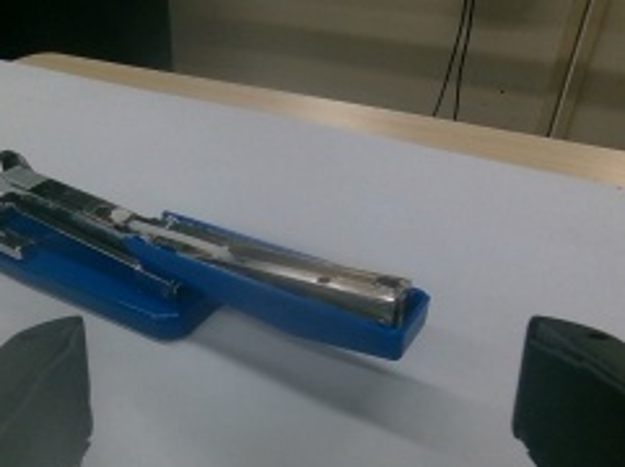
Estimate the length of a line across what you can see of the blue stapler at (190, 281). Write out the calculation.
Physical size: about 4.6 cm
Edges: (172, 338), (209, 224)
Apparent size = sqrt((209 - 172)^2 + (338 - 224)^2) = 120 px
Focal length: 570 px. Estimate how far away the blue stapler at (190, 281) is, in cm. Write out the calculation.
Distance from the camera = focal length * physical size / apparent size = 570 * 4.6 / 120 = 21.9 cm
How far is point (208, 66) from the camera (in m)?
1.61
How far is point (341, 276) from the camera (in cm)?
18.1
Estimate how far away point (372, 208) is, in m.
0.29
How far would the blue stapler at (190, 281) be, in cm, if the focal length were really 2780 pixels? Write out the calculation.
Distance from the camera = focal length * physical size / apparent size = 2780 * 4.6 / 120 = 106.6 cm
